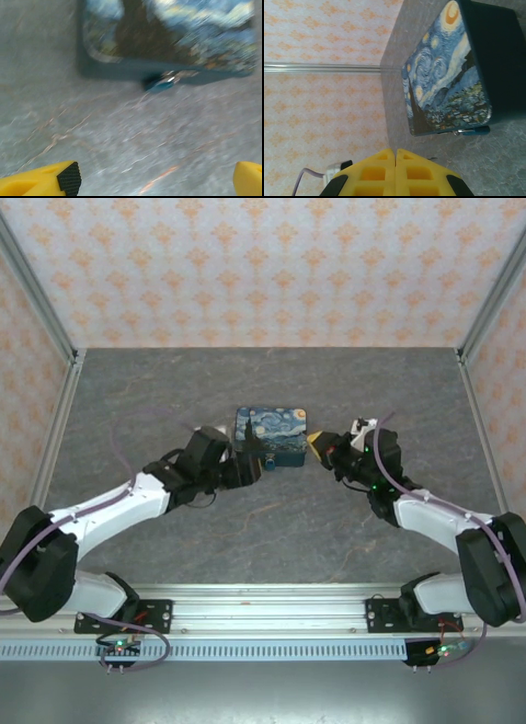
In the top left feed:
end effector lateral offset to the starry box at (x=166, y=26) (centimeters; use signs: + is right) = 0.7
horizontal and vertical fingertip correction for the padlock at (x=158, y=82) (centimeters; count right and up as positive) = [0.1, 0.2]
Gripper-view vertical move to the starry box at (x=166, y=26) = up
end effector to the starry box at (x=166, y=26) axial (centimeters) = 9.3
